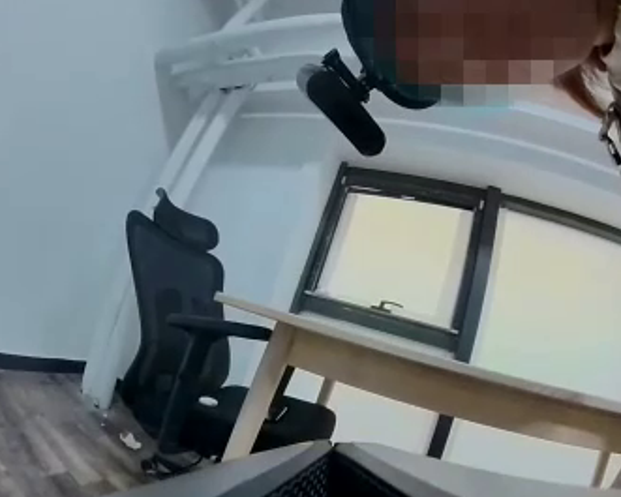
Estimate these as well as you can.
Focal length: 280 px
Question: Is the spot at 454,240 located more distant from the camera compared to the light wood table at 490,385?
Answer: Yes

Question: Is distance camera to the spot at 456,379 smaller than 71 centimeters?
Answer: Yes

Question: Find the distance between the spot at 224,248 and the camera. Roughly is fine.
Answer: Around 151 centimeters.

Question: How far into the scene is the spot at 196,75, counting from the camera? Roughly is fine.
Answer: About 171 centimeters from the camera.

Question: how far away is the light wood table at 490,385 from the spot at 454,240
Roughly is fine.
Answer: That's roughly 127 centimeters.

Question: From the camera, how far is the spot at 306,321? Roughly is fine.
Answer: About 44 centimeters.

